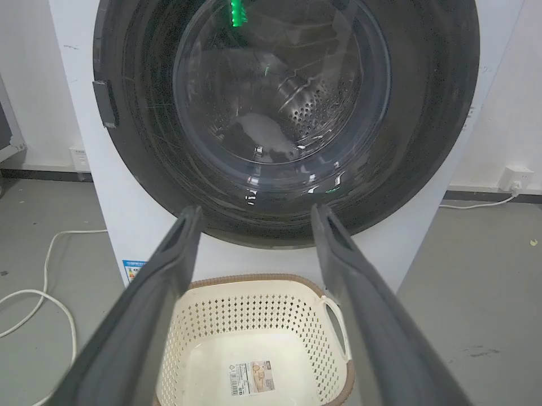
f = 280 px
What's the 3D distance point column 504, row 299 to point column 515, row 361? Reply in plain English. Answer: They're about 19.0 cm apart.
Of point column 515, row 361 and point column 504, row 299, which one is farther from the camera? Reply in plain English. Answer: The farther one is point column 504, row 299.
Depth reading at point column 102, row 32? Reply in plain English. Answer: Roughly 31.7 cm from the viewpoint.
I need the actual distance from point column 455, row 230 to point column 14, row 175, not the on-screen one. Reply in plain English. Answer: They're about 173.2 cm apart.
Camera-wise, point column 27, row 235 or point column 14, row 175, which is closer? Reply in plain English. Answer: It looks like point column 27, row 235 is nearer.
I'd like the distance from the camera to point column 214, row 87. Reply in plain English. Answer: 41.6 cm or so.
